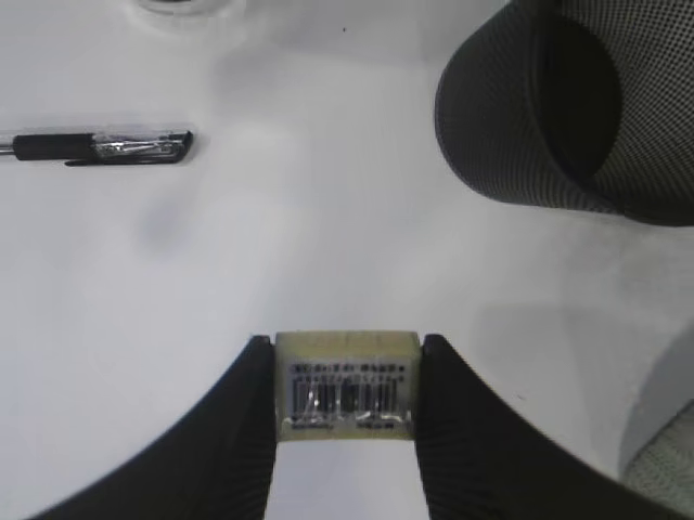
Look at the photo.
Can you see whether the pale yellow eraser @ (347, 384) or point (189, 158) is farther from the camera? Looks like point (189, 158).
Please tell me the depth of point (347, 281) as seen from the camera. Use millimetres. The camera is 237 mm from point (347, 281).
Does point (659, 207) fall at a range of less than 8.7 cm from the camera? No.
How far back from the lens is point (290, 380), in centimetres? Somewhere near 11.1 cm.
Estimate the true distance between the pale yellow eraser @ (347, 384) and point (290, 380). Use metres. Straight line: 0.012 m.
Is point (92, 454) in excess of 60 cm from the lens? No.
